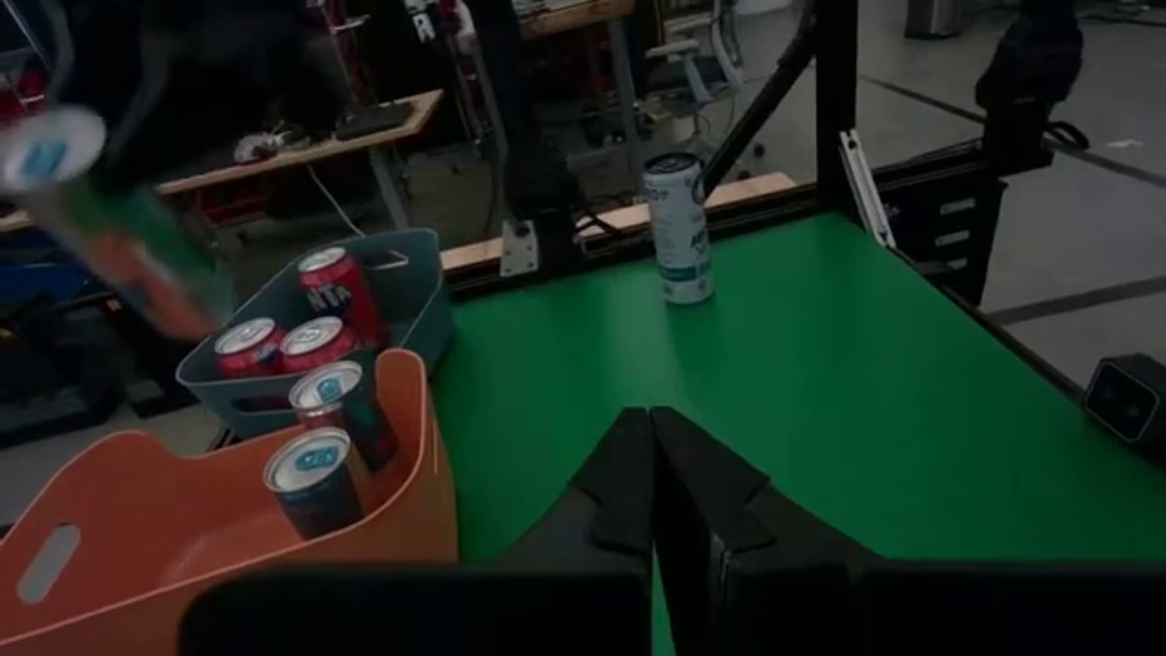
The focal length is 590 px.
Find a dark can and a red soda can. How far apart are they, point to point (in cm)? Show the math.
Dark can: pixel (314, 472), depth ≈ 34.0 cm
Red soda can: pixel (317, 343), depth ≈ 49.5 cm
Offset across the image ≈ 10.0 cm
Depth offset = 49.5 − 34.0 = 15.5 cm
Total distance = √(offset across the image² + depth offset²) = √(10.0² + 15.5²) = 18.4 cm
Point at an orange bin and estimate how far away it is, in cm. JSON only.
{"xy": [179, 522], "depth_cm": 48.4}
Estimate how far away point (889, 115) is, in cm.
322.8
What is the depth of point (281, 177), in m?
2.748
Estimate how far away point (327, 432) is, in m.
0.365
